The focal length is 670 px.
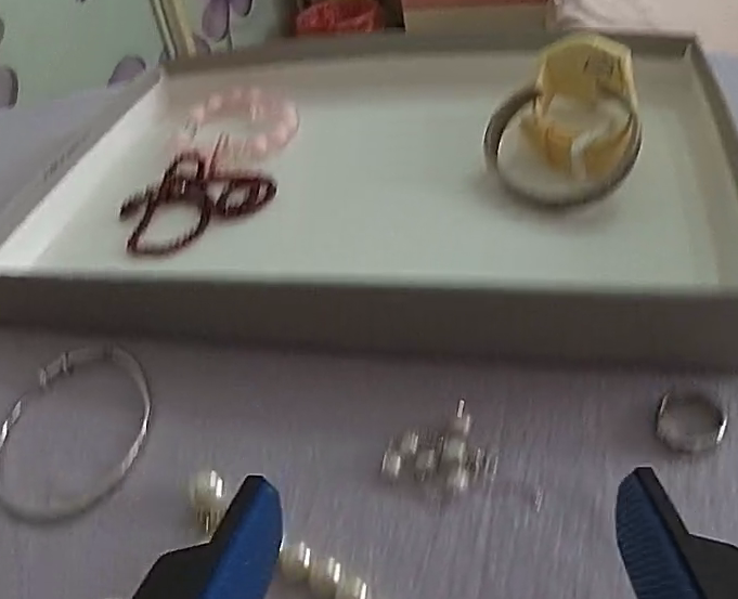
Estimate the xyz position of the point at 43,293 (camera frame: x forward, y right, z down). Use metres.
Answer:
(0.249, -0.132, -0.003)

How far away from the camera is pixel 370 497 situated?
0.185m

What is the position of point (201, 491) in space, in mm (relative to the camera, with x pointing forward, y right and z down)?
(186, -50, 55)

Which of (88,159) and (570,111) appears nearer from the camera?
(570,111)

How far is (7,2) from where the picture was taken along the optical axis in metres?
0.996

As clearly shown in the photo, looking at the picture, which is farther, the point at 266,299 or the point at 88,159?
the point at 88,159

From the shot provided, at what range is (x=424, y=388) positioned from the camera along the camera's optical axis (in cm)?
21.1

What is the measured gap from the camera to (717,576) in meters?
0.076

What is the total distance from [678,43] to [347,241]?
0.207 metres

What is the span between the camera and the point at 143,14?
4.596 ft

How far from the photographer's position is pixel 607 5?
121.8cm

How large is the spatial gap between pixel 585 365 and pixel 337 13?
1.966 metres

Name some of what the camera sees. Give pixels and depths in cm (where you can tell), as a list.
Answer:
- dark red bead string (197,204)
- silver bangle (73,439)
- grey tray (366,321): 21.0 cm
- metal ring (566,137)
- pink bead bracelet (245,118)

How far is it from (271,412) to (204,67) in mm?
269

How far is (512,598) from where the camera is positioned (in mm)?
154

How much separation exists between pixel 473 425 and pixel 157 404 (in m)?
0.111

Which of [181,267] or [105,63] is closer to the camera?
[181,267]

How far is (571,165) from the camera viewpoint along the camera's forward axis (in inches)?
10.26
